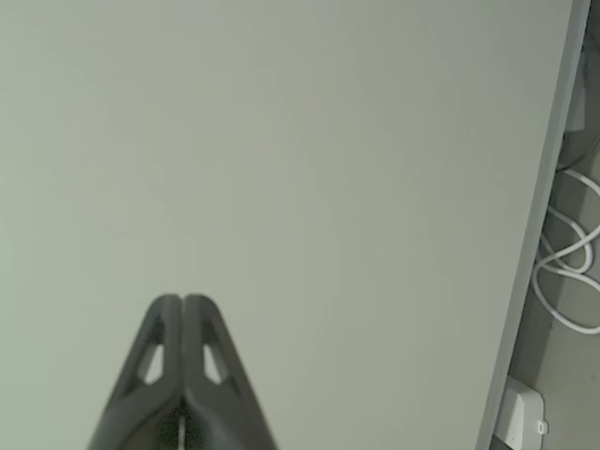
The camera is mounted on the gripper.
In this image, the depth of the surface at x=307, y=26 is roughly 63 cm.
The segment joining the surface at x=423, y=247 and the surface at x=307, y=26 has a length of 31 cm.
In camera coordinates, the surface at x=428, y=415 has a depth of 85 cm.
Measured in 3D, the distance from the surface at x=428, y=415 to the surface at x=33, y=291 is 60 cm.
The camera is separated from the surface at x=419, y=61 by 67 cm.
The z-distance from the camera to the surface at x=66, y=47 is 58 cm.
The real-world distance between the surface at x=419, y=61 and the surface at x=66, y=47 is approximately 38 cm.
